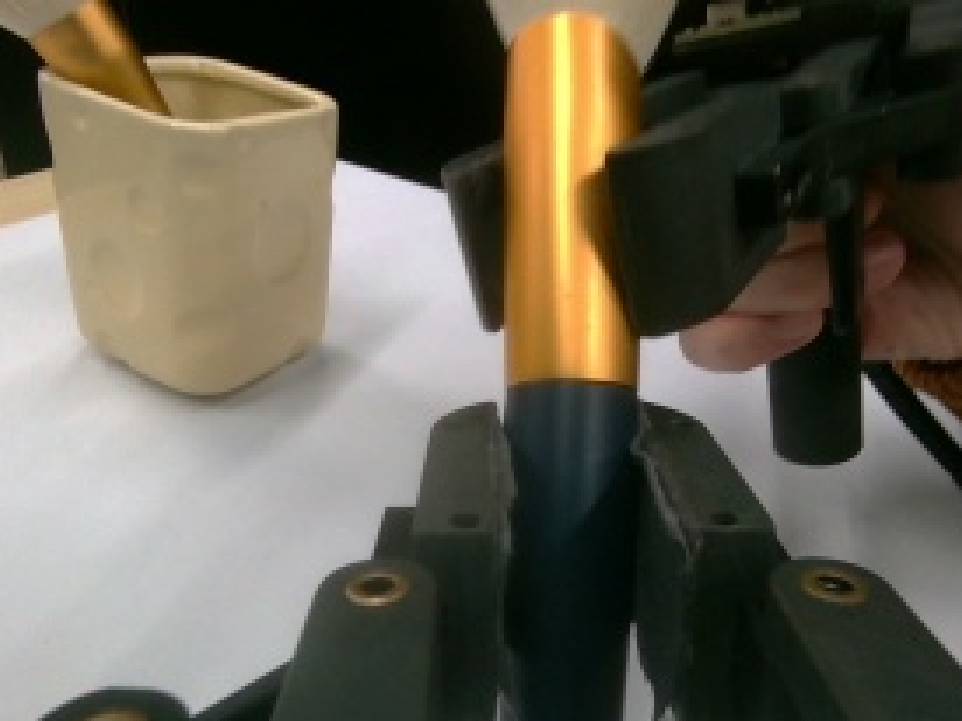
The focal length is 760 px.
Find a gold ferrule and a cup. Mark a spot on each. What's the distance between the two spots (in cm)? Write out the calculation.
Gold ferrule: pixel (575, 71), depth ≈ 8.9 cm
Cup: pixel (194, 187), depth ≈ 24.7 cm
Gap in the image plane ≈ 11.3 cm
Depth gap = 24.7 - 8.9 = 15.8 cm
Straight-line distance = sqrt(gap in the image plane^2 + depth gap^2) = sqrt(11.3^2 + 15.8^2) = 19.4 cm
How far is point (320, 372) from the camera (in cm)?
33.2
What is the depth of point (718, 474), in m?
0.081
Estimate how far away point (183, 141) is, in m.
0.238
